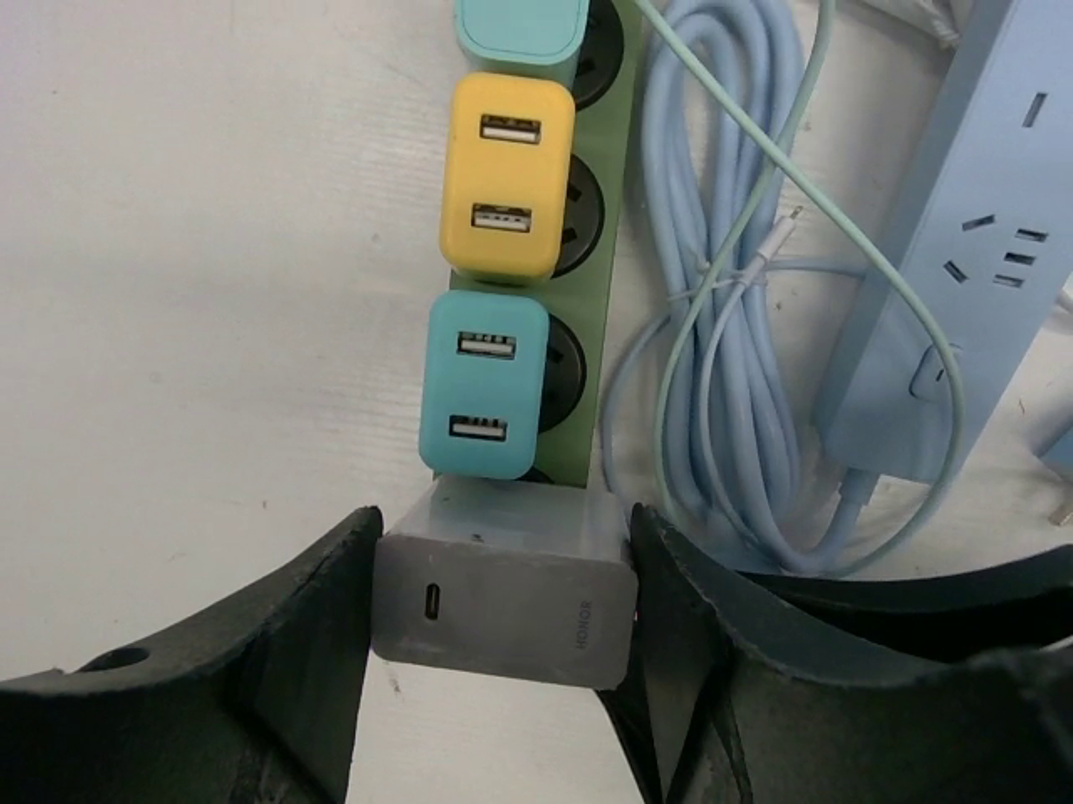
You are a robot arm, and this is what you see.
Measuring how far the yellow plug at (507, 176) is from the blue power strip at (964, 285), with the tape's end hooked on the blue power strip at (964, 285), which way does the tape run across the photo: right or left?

Left

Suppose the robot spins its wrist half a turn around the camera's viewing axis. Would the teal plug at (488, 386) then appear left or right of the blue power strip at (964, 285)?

Right

